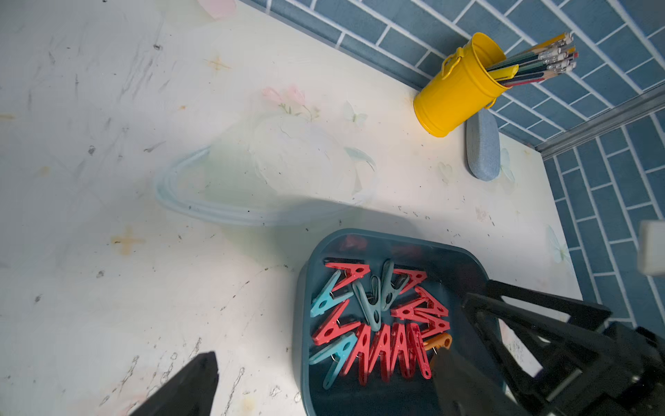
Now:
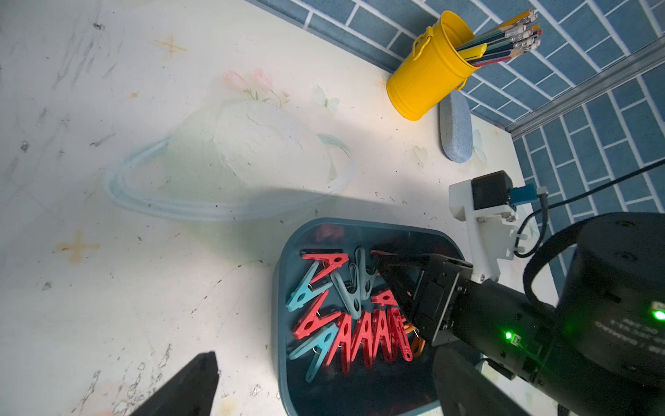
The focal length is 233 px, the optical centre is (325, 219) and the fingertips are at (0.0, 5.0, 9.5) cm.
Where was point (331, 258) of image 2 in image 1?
[353, 268]
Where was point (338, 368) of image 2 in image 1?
[356, 378]
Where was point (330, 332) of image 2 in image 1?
[349, 341]
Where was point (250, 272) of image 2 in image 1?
[276, 276]
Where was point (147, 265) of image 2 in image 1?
[185, 261]
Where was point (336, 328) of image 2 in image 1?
[355, 338]
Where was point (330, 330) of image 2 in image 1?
[349, 340]
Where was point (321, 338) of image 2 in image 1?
[340, 347]
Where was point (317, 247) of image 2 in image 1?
[340, 257]
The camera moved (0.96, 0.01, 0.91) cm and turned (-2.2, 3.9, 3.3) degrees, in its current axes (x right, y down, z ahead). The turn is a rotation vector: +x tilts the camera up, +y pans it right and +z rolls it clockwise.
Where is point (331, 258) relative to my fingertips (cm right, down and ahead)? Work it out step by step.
In image 1: (353, 268)
Lens distortion: small
Without the rotation = (353, 268) rotated by (2.2, -3.9, -3.3) degrees = (339, 257)
Parallax in x = 339 - 331 = 8 px, too small to triangulate
Estimated depth ≈ 26.6 cm
Right of the camera ≈ 0.6 cm
Down from the camera ≈ 4.1 cm
From the fingertips = (right, down, depth) - fingertips = (0.6, 4.1, 26.6) - (0.0, 5.0, 9.5) = (0.6, -0.9, 17.1) cm
Between the fingers? no
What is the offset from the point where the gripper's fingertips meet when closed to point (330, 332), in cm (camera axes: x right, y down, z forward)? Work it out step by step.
In image 1: (349, 341)
Lens distortion: small
Without the rotation = (349, 341) rotated by (2.2, -3.9, -3.3) degrees = (339, 328)
Parallax in x = 339 - 330 = 9 px, too small to triangulate
Estimated depth ≈ 24.4 cm
Right of the camera ≈ 0.5 cm
Down from the camera ≈ 11.0 cm
From the fingertips = (right, down, depth) - fingertips = (0.5, 11.0, 24.4) - (0.0, 5.0, 9.5) = (0.5, 6.0, 14.9) cm
Between the fingers? no
